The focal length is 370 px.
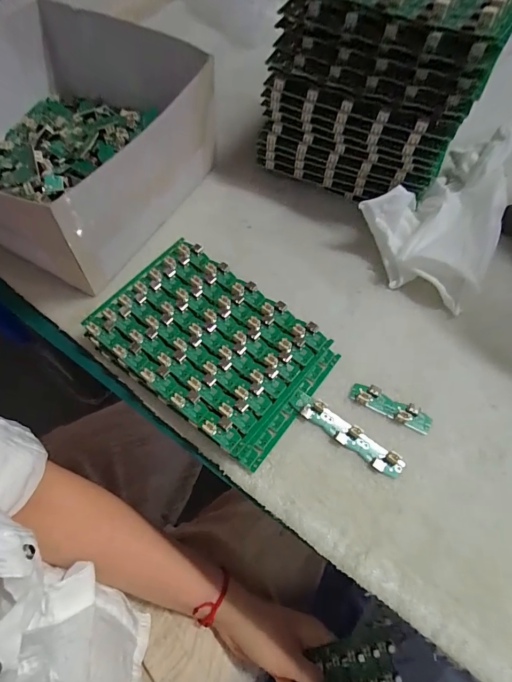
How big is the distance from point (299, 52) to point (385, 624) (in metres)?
0.53

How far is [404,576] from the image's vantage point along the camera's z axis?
23.0cm

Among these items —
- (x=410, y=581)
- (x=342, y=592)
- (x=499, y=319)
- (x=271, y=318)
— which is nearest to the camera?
(x=410, y=581)

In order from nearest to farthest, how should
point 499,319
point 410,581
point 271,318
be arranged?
point 410,581 → point 271,318 → point 499,319

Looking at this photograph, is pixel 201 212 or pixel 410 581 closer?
pixel 410 581

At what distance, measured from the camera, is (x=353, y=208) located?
38.2 cm

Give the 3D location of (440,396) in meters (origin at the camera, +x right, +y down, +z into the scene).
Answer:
(0.136, 0.047, 0.294)

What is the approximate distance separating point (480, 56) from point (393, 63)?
0.06 metres

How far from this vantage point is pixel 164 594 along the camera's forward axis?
32.3 centimetres

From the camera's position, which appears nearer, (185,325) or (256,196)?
(185,325)

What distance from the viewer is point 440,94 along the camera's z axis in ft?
1.01

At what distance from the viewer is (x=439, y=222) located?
33.9cm

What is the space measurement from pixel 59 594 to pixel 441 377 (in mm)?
355

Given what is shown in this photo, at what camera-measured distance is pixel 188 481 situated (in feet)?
1.84

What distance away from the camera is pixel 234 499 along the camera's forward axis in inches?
17.73

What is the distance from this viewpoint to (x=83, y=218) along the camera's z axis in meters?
0.26

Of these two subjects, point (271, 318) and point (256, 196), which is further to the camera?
point (256, 196)

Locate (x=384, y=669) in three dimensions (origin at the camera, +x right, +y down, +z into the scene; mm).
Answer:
(127, 334, 350)

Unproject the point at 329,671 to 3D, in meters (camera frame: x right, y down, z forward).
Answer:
(0.071, 0.330, 0.338)

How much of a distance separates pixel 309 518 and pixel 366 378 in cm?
11.5

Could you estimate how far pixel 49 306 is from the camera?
302mm

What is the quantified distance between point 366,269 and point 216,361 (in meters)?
0.17

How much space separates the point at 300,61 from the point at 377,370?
0.25 meters
